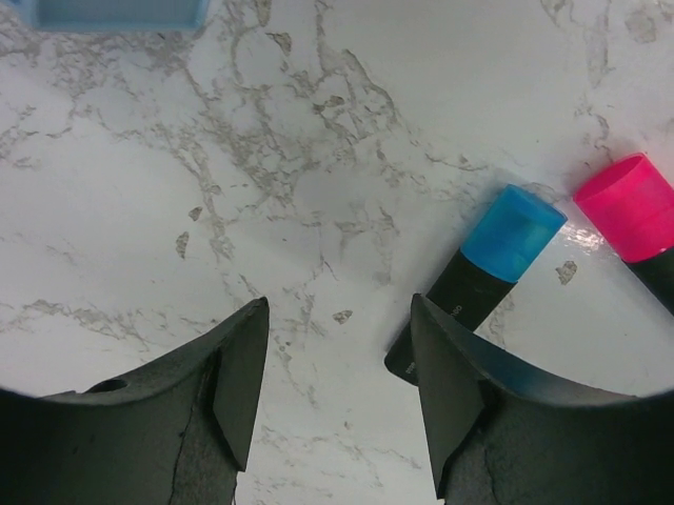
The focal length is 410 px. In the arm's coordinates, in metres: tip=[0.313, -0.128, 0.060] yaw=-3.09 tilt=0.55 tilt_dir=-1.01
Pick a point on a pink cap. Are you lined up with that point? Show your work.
Pink cap: pixel (628, 199)
Going straight down, the gripper lands at: (369, 254)
Gap right in the image ≈ 0.094 m
Gap up in the image ≈ 0.037 m
Image right, in the arm's axes = (cos(yaw), sin(yaw)) = (cos(-3.09), sin(-3.09)) = (-0.999, -0.052)
Image up, in the arm's axes = (-sin(yaw), cos(yaw)) = (0.052, -0.999)
Move = gap right × image right + gap up × image up = 0.094 × (-0.999, -0.052) + 0.037 × (0.052, -0.999) = (-0.092, -0.042) m
Target = tip + move = (0.313, -0.128) + (-0.092, -0.042) = (0.221, -0.170) m
Distance to move = √((-0.092)² + (-0.042)²) = 0.101 m
Lined up (within 0.02 m)? 0.101 ≥ 0.02, so no
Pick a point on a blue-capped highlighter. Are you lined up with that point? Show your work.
Blue-capped highlighter: pixel (520, 223)
Going straight down, the gripper lands at: (369, 254)
Gap right in the image ≈ 0.061 m
Gap up in the image ≈ 0.025 m
Image right, in the arm's axes = (cos(yaw), sin(yaw)) = (cos(-3.09), sin(-3.09)) = (-0.999, -0.052)
Image up, in the arm's axes = (-sin(yaw), cos(yaw)) = (0.052, -0.999)
Move = gap right × image right + gap up × image up = 0.061 × (-0.999, -0.052) + 0.025 × (0.052, -0.999) = (-0.060, -0.028) m
Target = tip + move = (0.313, -0.128) + (-0.060, -0.028) = (0.253, -0.156) m
Distance to move = √((-0.060)² + (-0.028)²) = 0.066 m
Lined up (within 0.02 m)? 0.066 ≥ 0.02, so no
